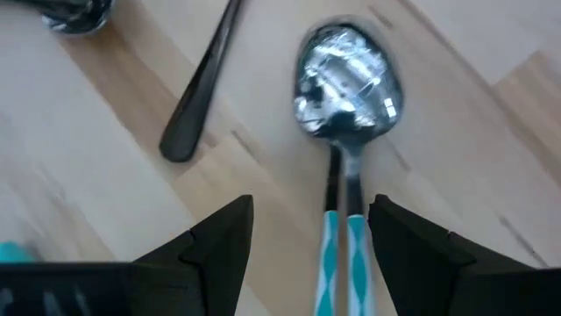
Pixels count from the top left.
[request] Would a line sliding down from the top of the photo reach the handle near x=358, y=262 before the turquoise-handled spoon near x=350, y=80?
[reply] no
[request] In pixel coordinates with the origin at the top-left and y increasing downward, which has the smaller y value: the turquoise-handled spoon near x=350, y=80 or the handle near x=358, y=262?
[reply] the turquoise-handled spoon
